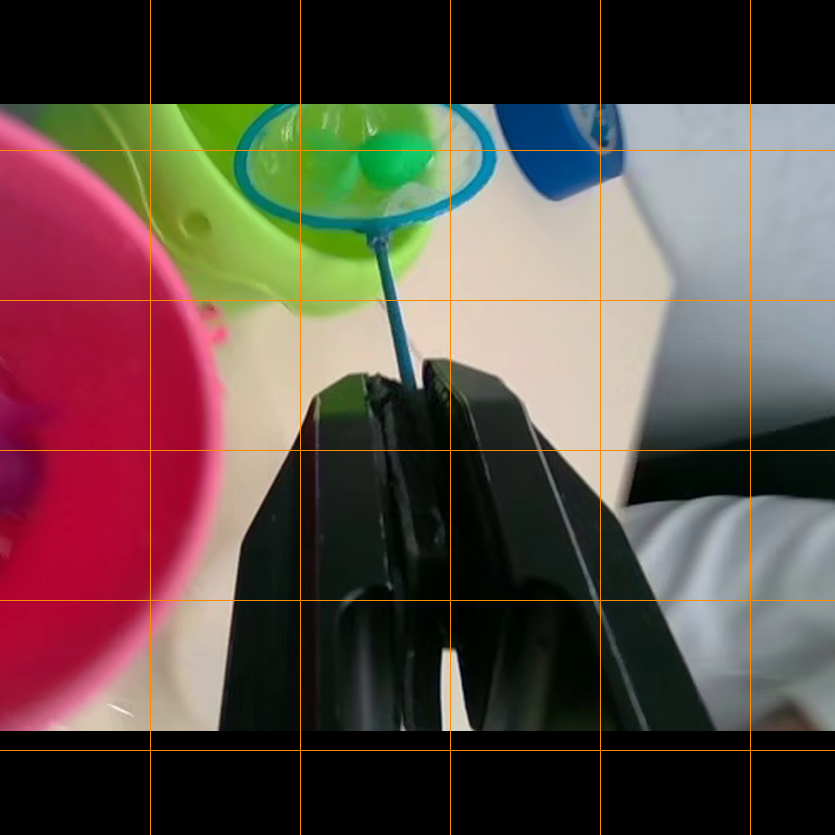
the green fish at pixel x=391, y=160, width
~2.1 cm
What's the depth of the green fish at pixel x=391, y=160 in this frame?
~18.2 cm
